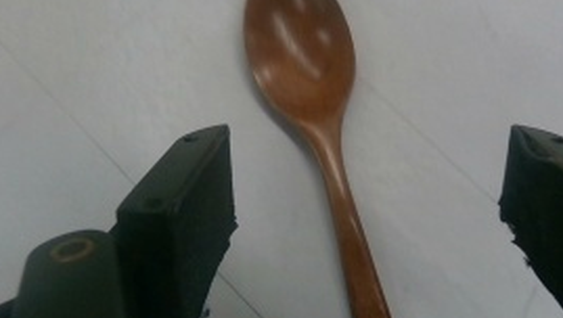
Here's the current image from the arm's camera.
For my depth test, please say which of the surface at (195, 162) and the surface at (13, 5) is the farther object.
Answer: surface at (13, 5)
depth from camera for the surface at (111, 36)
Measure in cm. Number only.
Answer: 19.3
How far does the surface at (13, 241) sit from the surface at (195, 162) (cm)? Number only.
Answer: 13.2
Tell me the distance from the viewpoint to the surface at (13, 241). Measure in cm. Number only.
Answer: 18.3
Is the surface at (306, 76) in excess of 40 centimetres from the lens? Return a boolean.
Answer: False
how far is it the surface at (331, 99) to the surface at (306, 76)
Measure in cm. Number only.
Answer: 1.3
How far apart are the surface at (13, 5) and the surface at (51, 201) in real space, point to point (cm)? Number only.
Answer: 8.5
